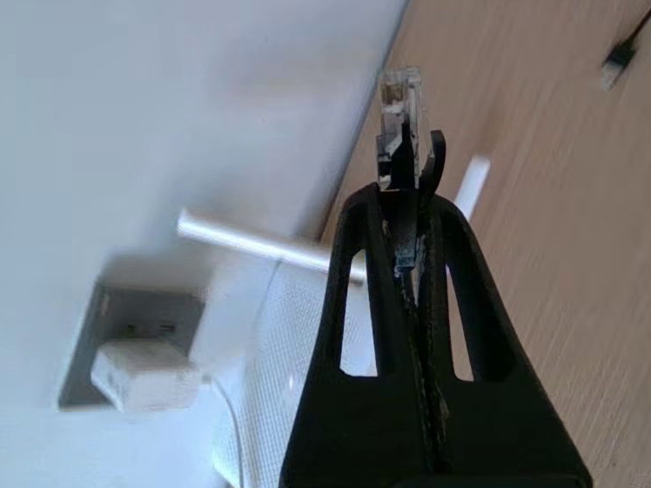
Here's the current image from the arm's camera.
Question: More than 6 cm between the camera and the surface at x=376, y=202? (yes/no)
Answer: yes

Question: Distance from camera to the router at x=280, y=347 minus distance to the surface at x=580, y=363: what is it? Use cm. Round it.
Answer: by 11 cm

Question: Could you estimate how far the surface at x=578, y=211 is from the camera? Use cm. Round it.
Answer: The depth is 37 cm.

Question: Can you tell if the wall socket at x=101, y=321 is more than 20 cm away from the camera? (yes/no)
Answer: yes

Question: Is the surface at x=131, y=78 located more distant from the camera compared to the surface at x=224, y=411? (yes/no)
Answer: no

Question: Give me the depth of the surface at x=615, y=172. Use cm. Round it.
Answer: Looks like 36 cm.

